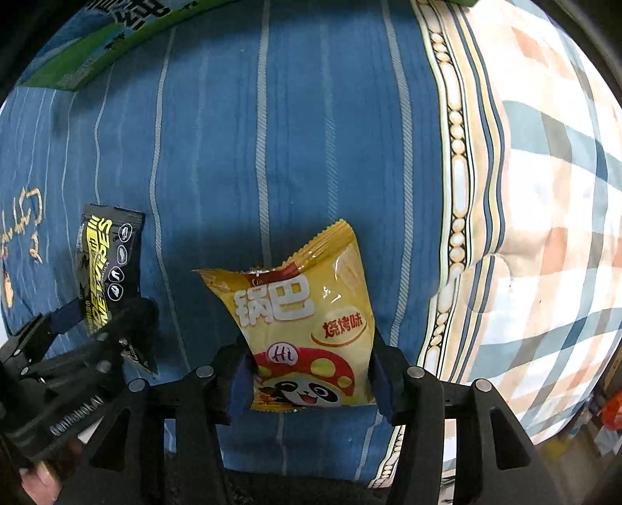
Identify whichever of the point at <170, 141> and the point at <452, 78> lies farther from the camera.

point at <170, 141>

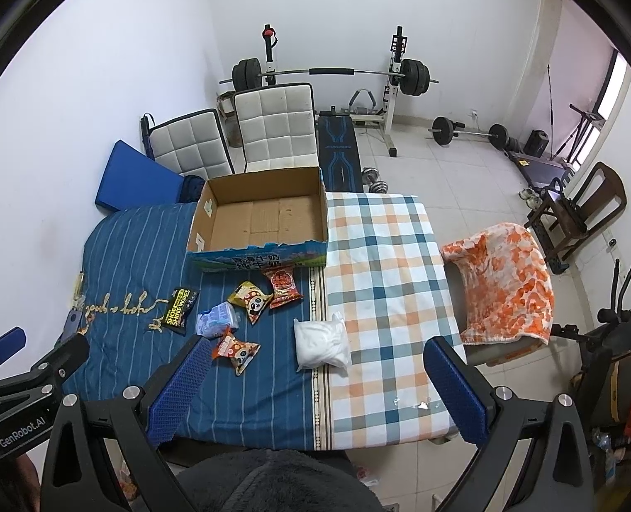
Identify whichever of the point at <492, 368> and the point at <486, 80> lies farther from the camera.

point at <486, 80>

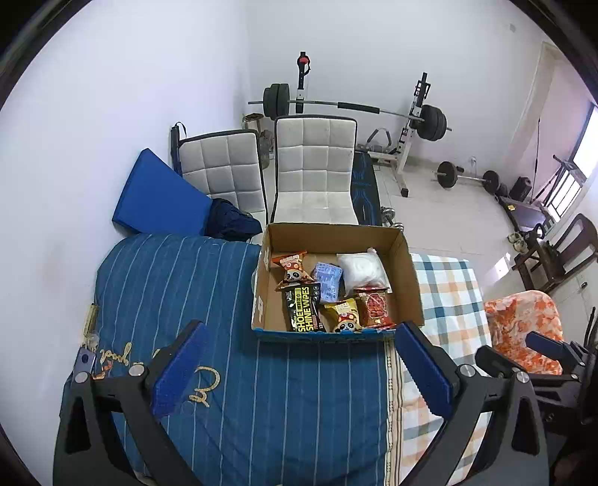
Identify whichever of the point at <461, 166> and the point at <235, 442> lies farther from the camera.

point at <461, 166>

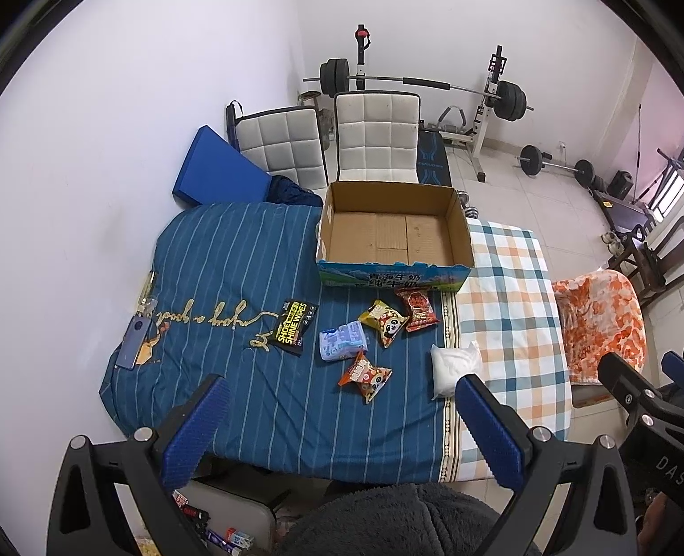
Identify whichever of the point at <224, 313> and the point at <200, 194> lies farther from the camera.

point at <200, 194>

